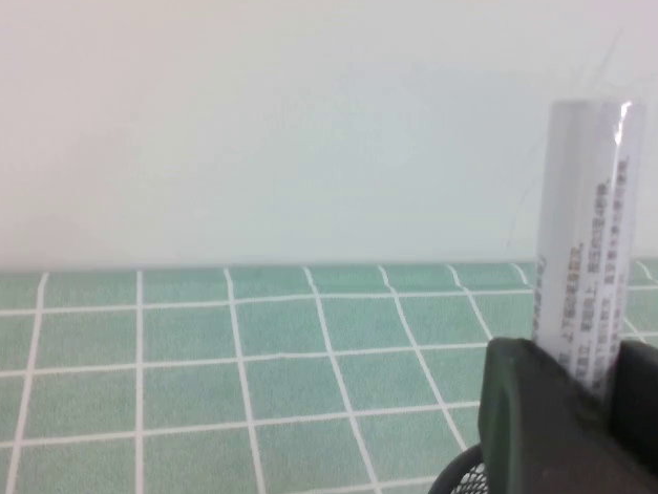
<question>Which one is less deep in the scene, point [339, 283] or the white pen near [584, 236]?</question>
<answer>white pen near [584, 236]</answer>
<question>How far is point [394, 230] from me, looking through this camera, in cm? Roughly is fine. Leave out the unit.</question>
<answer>42</answer>
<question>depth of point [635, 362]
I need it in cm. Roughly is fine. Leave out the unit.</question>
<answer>10</answer>
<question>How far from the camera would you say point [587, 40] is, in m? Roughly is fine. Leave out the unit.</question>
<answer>0.36</answer>
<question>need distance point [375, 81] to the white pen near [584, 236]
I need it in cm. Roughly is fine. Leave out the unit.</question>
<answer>26</answer>
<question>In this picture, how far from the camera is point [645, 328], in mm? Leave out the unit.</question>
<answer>418</answer>
